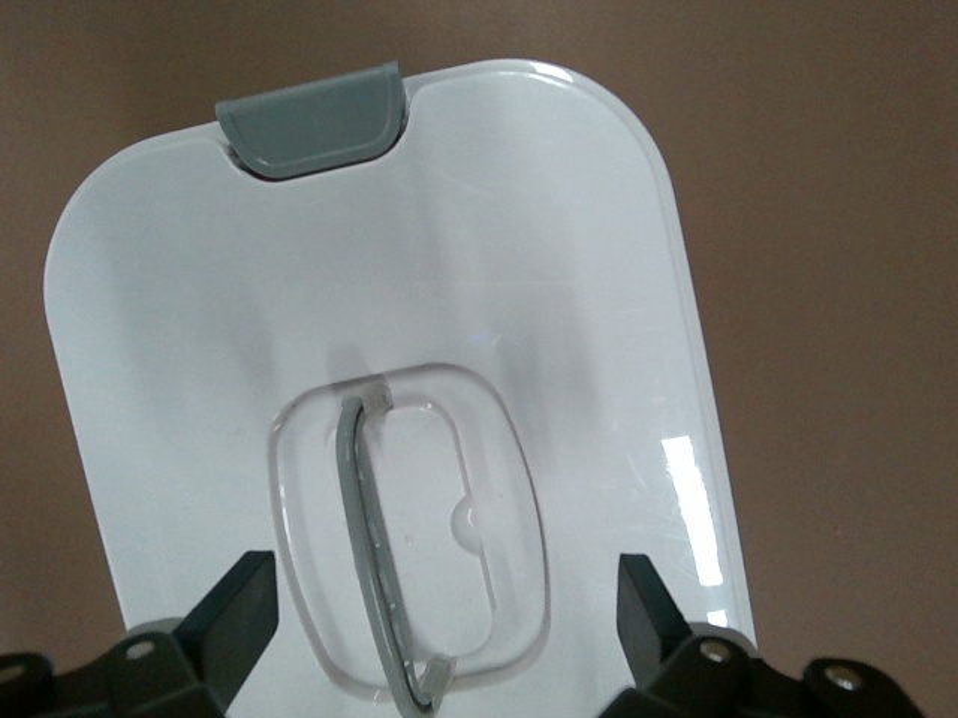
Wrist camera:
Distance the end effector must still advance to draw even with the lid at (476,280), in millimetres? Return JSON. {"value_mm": 49}
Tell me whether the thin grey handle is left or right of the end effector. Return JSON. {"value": "left"}
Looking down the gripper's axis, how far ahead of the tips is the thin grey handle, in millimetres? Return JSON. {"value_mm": 43}
